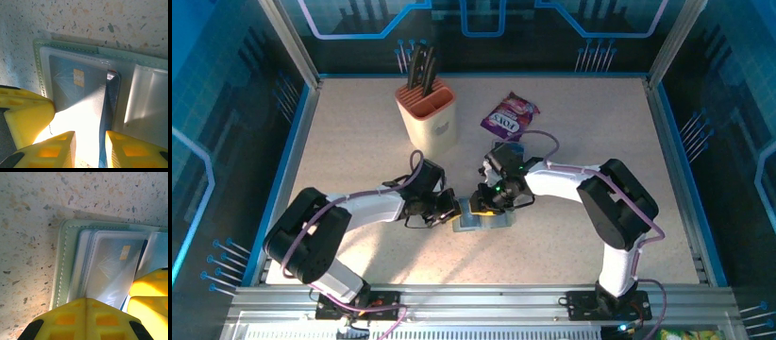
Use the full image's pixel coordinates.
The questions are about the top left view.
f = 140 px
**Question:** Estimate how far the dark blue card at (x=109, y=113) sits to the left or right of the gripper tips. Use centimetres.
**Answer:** Right: 1.2 cm.

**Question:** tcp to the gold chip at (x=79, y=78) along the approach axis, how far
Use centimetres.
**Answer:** 1.7 cm.

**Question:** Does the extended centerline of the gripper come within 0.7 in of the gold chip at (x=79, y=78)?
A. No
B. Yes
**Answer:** A

